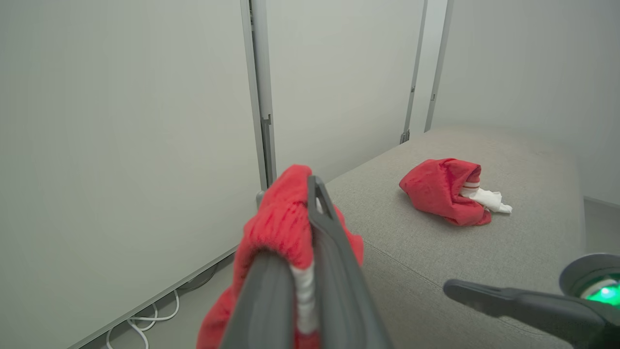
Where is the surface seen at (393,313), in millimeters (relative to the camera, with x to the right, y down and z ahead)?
(151, 265, 422)

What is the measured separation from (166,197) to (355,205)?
1.580 feet

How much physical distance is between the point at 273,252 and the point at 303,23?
0.836 m

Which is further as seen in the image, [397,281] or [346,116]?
[346,116]

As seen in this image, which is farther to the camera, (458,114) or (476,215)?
(458,114)

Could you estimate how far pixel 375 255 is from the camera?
0.451 m

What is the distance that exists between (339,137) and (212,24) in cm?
67.0

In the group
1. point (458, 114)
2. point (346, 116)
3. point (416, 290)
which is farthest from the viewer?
point (458, 114)

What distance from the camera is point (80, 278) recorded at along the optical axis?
1.665 ft

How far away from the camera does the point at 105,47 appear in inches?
17.17

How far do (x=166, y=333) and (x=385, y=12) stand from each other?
55.97 inches

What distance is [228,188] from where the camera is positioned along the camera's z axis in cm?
73.5

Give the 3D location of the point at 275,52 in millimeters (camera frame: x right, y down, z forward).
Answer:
(-103, -351, 710)

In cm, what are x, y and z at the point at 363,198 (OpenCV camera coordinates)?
(12.9, 7.3, 57.4)

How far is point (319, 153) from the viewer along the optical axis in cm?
101.1

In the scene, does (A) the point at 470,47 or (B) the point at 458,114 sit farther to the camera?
(B) the point at 458,114

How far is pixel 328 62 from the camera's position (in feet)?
2.884

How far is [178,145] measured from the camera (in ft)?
1.941

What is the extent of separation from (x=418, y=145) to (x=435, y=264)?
566 millimetres

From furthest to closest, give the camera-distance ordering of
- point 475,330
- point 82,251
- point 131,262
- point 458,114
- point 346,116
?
1. point 458,114
2. point 346,116
3. point 131,262
4. point 82,251
5. point 475,330

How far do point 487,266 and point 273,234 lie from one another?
0.456 m

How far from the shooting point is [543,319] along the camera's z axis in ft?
0.340

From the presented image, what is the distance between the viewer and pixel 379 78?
45.91 inches
